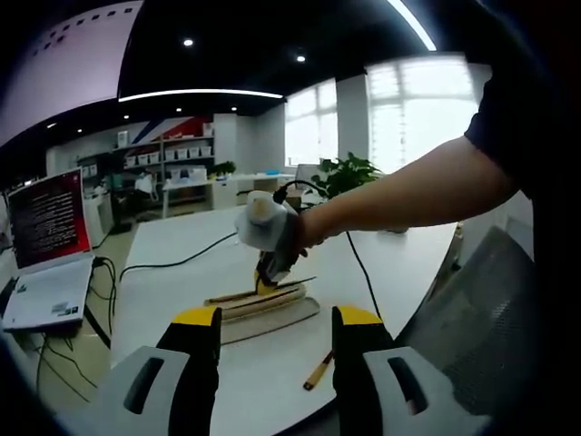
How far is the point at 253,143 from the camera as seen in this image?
5780 millimetres

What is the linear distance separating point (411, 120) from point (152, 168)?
6.017 metres

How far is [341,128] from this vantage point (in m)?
2.824

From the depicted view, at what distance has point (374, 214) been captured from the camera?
0.221 m

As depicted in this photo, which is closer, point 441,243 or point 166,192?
point 441,243

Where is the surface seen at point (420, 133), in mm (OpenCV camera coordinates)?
(1705, -1088, 1745)

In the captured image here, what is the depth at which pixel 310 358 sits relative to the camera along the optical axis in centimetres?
26.6

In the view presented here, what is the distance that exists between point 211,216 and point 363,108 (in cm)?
266.1

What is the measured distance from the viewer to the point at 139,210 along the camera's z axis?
3792 mm

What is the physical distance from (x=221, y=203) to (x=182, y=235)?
2375 millimetres

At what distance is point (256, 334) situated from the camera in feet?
1.051

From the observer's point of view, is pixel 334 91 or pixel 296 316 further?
pixel 334 91

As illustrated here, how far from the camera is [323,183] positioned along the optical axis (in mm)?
1106

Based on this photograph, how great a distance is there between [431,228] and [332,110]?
9.635ft

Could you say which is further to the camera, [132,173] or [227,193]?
[132,173]

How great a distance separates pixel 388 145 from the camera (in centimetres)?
220.5

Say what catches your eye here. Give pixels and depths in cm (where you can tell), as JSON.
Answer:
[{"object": "laptop", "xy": [47, 249]}, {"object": "loose utensil", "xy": [317, 370], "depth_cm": 23.7}, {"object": "case", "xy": [272, 307], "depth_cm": 39.8}]

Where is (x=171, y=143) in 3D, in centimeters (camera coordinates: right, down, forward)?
(-328.7, -225.7, 455.5)
